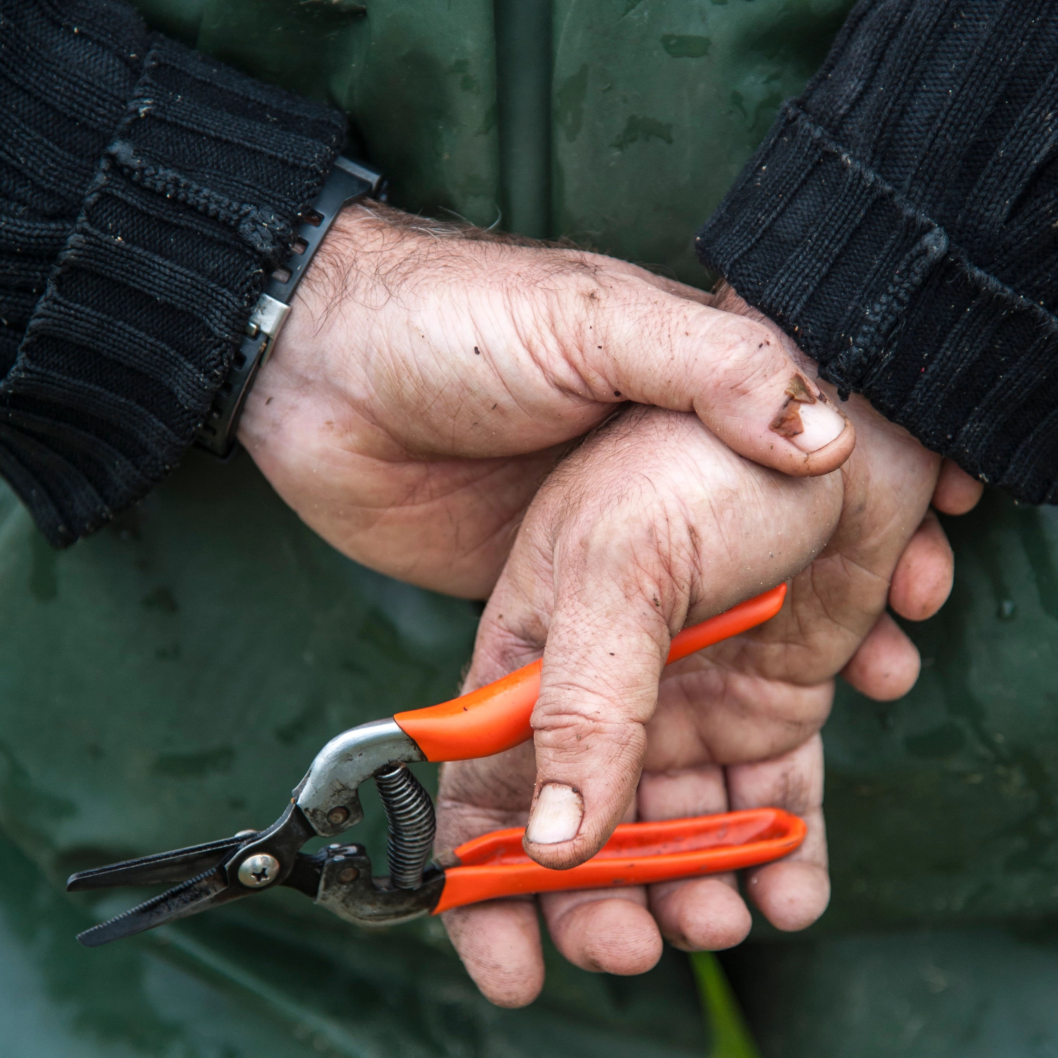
Q1. What's the metal spring's width?
A1. Roughly 1.1 cm

Q2. How long is the metal spring please?
A2. Roughly 2.9 cm

Q3. Tell me the distance from the viewpoint to the orange shears handle at (521,692).
A3. Roughly 33.4 cm

